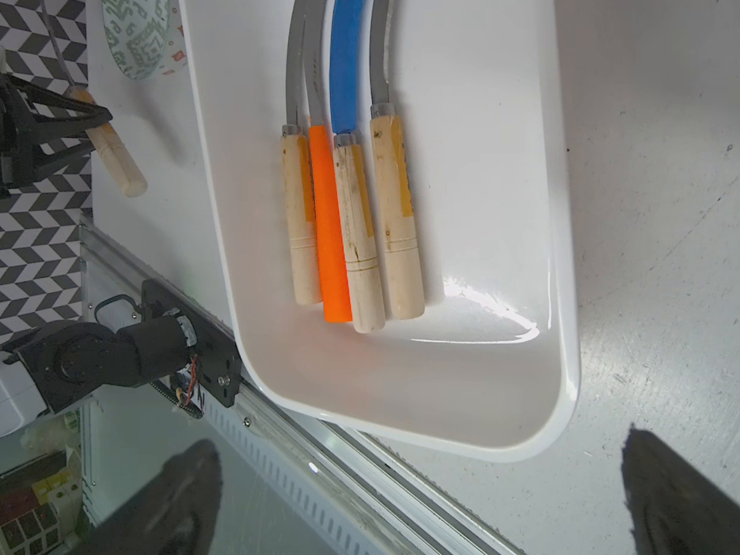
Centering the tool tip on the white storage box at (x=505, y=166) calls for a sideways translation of 6.4 cm right.
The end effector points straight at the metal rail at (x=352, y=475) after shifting 3.3 cm left and 23.9 cm down.
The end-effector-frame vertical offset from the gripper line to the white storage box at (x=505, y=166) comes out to 1.4 cm up.
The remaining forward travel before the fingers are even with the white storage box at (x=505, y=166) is 16.1 cm.
